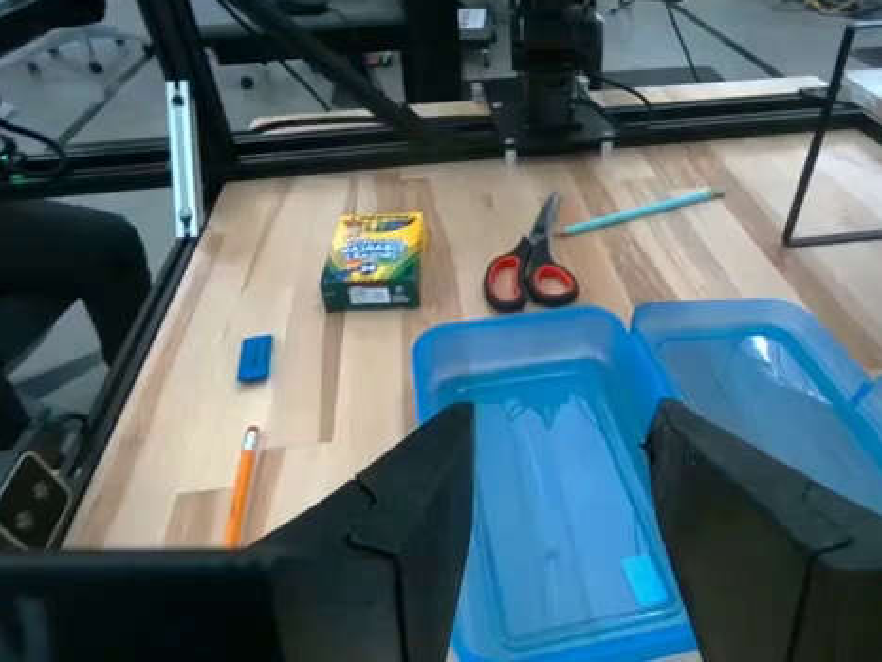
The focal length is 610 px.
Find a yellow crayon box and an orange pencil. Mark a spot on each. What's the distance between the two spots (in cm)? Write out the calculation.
Yellow crayon box: pixel (370, 274), depth ≈ 46.6 cm
Orange pencil: pixel (236, 522), depth ≈ 33.5 cm
Offset across the image ≈ 15.4 cm
Depth offset = 46.6 − 33.5 = 13.1 cm
Total distance = √(offset across the image² + depth offset²) = √(15.4² + 13.1²) = 20.2 cm
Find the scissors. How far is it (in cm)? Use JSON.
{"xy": [526, 274], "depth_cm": 50.0}
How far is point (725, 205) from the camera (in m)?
0.59
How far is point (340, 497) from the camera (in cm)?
6.9
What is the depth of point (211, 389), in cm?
41.8
